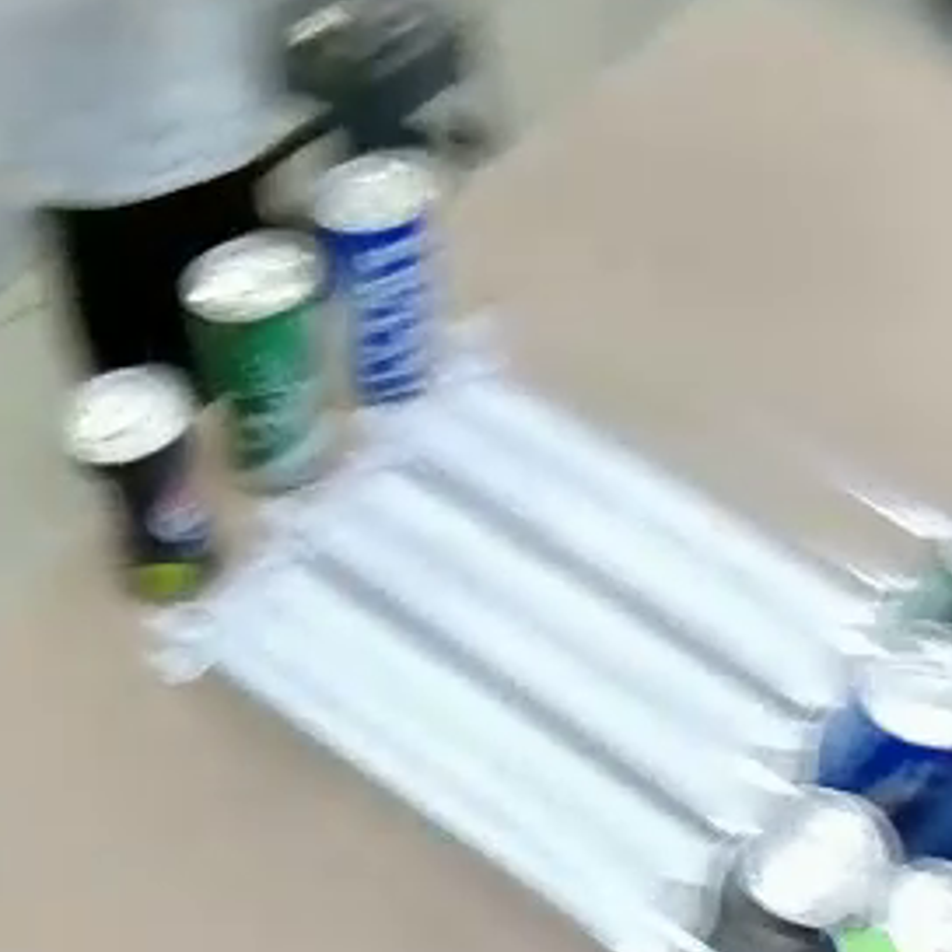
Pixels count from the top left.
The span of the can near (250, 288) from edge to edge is 5.8 centimetres.
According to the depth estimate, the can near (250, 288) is 54.3 centimetres from the camera.
